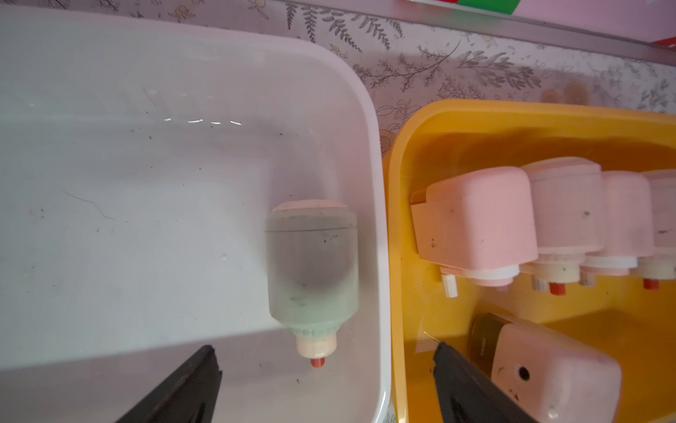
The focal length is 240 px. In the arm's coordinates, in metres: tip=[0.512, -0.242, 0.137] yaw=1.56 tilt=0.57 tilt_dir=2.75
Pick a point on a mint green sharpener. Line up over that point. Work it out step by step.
Mint green sharpener: at (312, 271)
Where the gripper would land: (318, 327)
Error right in the image ≈ -0.003 m
Error up in the image ≈ 0.027 m
Image right, in the arm's axes = (cos(yaw), sin(yaw)) = (cos(1.56), sin(1.56)) = (0.011, 1.000)
Image up, in the arm's axes = (-sin(yaw), cos(yaw)) = (-1.000, 0.011)
Move = error right · image right + error up · image up = -0.003 · (0.011, 1.000) + 0.027 · (-1.000, 0.011) = (-0.027, -0.003) m
Target = tip + move = (0.512, -0.242) + (-0.027, -0.003) = (0.485, -0.245) m
Distance to move = √((-0.027)² + (-0.003)²) = 0.027 m
Lined up to begin with (within 0.02 m)? 0.027 ≥ 0.02, so no
